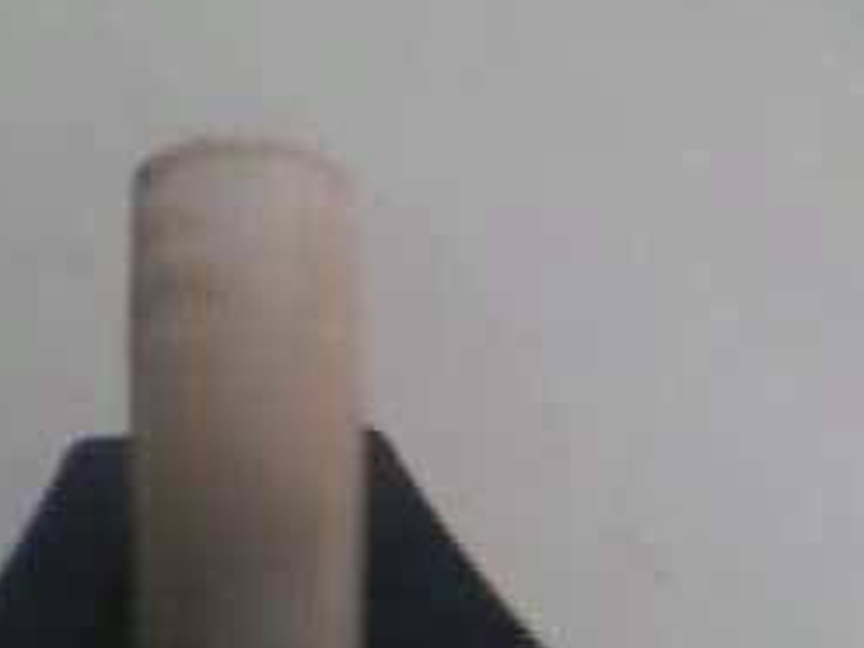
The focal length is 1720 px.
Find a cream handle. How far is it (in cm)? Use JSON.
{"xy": [243, 429], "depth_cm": 8.4}
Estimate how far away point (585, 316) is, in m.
0.475
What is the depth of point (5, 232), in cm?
62.7
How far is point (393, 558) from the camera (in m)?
0.102
